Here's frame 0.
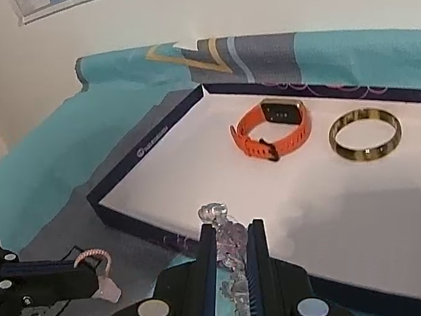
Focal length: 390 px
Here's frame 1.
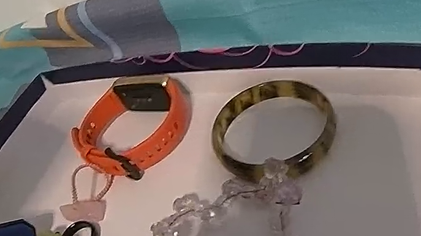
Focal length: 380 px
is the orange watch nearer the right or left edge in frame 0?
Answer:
right
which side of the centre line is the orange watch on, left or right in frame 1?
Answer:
left
